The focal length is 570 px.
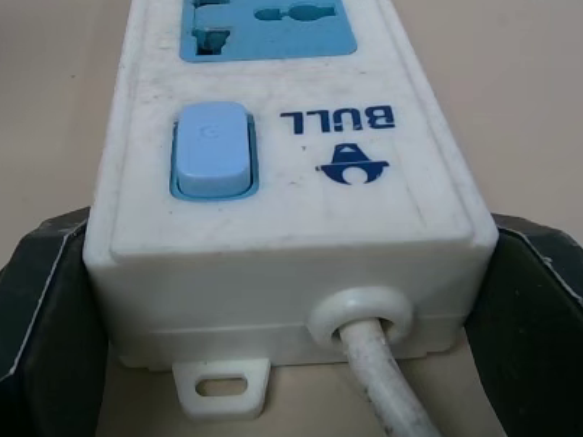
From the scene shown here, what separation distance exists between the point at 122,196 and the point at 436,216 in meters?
0.04

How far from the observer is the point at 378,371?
3.22 inches

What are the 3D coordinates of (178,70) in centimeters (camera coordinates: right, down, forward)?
(-2.0, -2.6, 9.8)

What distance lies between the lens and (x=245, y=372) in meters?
0.09

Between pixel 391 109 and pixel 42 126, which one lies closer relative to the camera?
pixel 391 109

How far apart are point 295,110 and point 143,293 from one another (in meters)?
0.04

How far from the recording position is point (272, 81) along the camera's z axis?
97 millimetres

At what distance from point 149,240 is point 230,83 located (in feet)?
0.12

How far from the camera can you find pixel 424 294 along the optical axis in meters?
0.09

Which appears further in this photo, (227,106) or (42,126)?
(42,126)

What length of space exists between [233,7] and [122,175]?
0.162 feet

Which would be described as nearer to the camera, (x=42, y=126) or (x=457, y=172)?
(x=457, y=172)

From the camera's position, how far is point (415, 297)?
8.5 cm

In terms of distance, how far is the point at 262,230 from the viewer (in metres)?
0.07

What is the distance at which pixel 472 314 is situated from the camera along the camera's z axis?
0.296ft

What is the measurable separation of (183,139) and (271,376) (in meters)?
0.04

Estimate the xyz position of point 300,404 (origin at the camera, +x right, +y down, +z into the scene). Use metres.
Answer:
(0.001, 0.031, 0.098)

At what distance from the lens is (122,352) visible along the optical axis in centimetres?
8.8

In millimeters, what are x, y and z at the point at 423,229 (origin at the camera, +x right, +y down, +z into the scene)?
(17, 1, 77)

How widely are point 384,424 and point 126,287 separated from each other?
0.128 feet

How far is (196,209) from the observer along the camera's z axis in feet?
0.25
